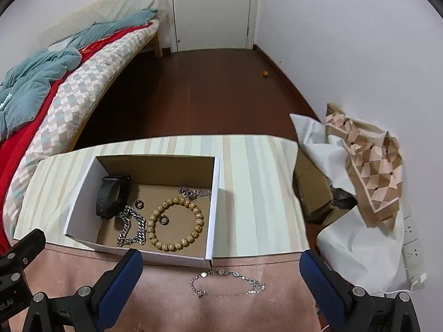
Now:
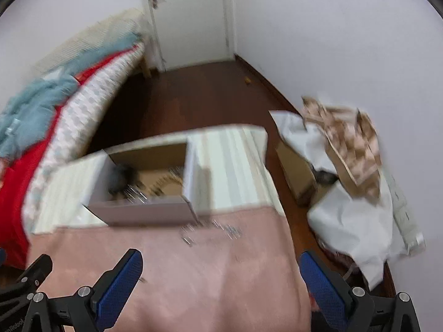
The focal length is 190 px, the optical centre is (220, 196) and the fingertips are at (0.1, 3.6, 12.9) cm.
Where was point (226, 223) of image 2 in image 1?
[248, 273]
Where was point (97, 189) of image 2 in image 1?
[81, 206]
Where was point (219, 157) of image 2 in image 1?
[245, 177]
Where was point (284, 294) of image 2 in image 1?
out of view
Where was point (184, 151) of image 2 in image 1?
[204, 170]
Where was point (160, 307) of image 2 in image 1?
out of view
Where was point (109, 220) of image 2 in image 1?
[97, 249]
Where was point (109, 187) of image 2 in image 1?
[98, 206]
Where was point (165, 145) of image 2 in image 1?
[178, 157]
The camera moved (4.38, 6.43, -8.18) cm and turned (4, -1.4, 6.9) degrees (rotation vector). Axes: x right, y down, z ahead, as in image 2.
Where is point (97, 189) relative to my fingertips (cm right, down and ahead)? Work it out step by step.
In image 1: (81, 206)
Lens distortion: too large to triangulate
Depth by eye ~ 28.2 cm
Right of the camera ~ -21.6 cm
Down from the camera ~ -1.3 cm
Offset = (right, down, depth) - fingertips = (-21.6, -1.3, 28.2) - (0.1, 3.6, 12.9) = (-21.7, -4.9, 15.3) cm
Between the fingers? no
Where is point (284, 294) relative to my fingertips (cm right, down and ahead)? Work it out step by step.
In image 1: out of view, so can't triangulate
Depth by eye ~ 22.8 cm
Right of the camera ~ 8.9 cm
Down from the camera ~ 13.7 cm
Offset = (right, down, depth) - fingertips = (8.9, 13.7, 22.8) - (0.1, 3.6, 12.9) = (8.8, 10.1, 9.9) cm
Between the fingers? no
